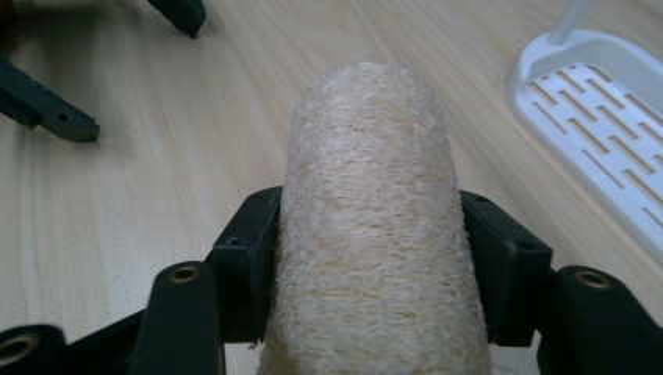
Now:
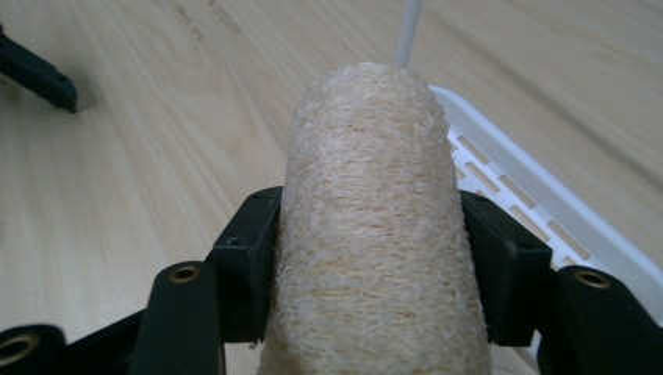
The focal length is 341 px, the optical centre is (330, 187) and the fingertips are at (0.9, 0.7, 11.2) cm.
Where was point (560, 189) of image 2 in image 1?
out of view
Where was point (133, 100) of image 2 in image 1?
[254, 31]
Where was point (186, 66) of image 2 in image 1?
[308, 1]
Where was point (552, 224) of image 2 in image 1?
out of view
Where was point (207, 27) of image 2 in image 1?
out of view
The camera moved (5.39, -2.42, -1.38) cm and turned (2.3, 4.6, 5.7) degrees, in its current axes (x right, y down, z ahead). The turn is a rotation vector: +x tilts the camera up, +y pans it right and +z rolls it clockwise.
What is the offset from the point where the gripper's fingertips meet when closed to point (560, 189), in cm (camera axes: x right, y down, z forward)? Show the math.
Match in image 1: out of view, so can't triangulate
Depth by eye ≈ 16.2 cm
Right of the camera = (x - centre x) * depth / focal length = (560 - 330) * 16.2 / 341 = 10.9 cm
Down from the camera = (y - centre y) * depth / focal length = (189 - 187) * 16.2 / 341 = 0.1 cm
Offset = (right, down, depth) - fingertips = (10.9, 0.1, 16.2) - (0.9, 0.7, 11.2) = (10.0, -0.6, 5.0) cm
Would closing now pinch that exact spot? no
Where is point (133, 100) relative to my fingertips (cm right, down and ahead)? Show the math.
Match in image 1: (254, 31)
Lens distortion: small
Corrected for the turn = (254, 31) rotated by (-2.3, -4.6, -5.7) degrees = (212, 54)
Shift in x = 212 - 133 = 79 px
Pixels from centre = 212 - 330 = -118 px
Depth = (focal length * move right - pixels from centre * move ahead) / shift = (341 * 5.39 - (-118) * (-1.38)) / 79 = (1837.99 - 162.84) / 79 = 1675.15 / 79 = 21.2 cm
Right of the camera = (x - centre x) * depth / focal length = (133 - 330) * 21.2 / 341 = -12.2 cm
Down from the camera = (y - centre y) * depth / focal length = (100 - 187) * 21.2 / 341 = -5.4 cm
Offset = (right, down, depth) - fingertips = (-12.2, -5.4, 21.2) - (0.9, 0.7, 11.2) = (-13.1, -6.1, 10.0) cm
Would closing now pinch that exact spot? no
